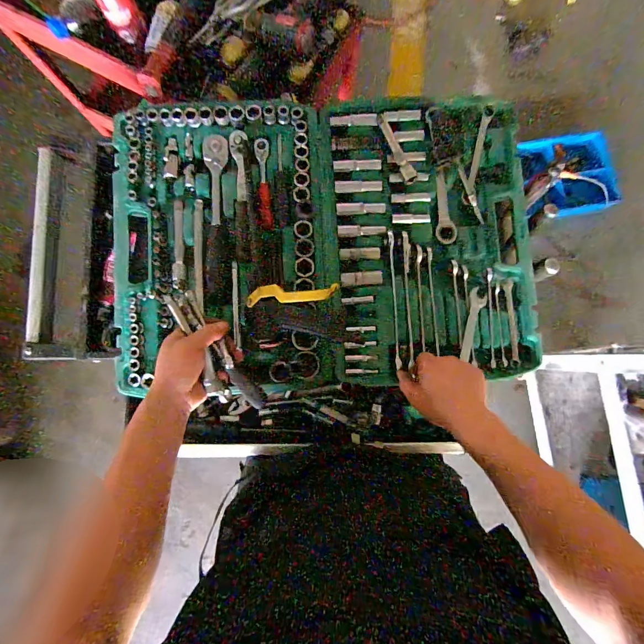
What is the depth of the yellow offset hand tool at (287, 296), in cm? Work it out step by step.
Opposite edges: (247, 297), (338, 289)
Real size across the view ~ 13.3 cm
Size in the image = sqrt((338 - 247)**2 + (297 - 289)**2) = 91 px
Focal length ~ 340 px
Depth = focal length * real size / size in the image = 340 * 13.3 / 91 = 49.7 cm
